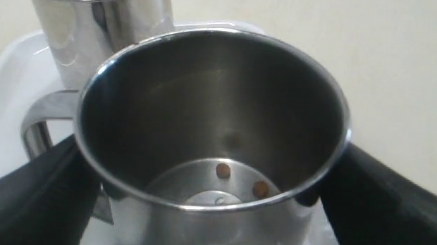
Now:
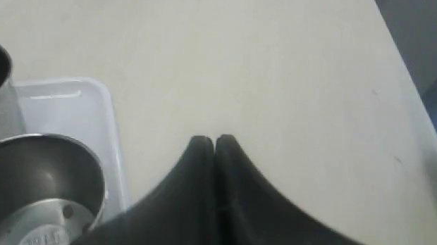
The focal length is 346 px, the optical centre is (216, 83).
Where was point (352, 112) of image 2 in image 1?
out of view
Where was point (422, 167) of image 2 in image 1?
out of view
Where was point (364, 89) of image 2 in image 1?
out of view
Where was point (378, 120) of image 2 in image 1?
out of view
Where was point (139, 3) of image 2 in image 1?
out of view
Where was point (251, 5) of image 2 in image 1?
out of view
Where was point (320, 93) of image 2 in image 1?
out of view
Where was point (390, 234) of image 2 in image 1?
out of view
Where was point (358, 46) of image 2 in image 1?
out of view
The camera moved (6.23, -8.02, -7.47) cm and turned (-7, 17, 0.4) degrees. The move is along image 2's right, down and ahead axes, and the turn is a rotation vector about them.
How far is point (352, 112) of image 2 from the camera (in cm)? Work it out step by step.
Same point in image 1: out of view, so can't triangulate
Depth by eye ≈ 40.0 cm
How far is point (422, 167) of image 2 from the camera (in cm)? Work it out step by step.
Same point in image 1: out of view, so can't triangulate
Depth by eye ≈ 36.0 cm
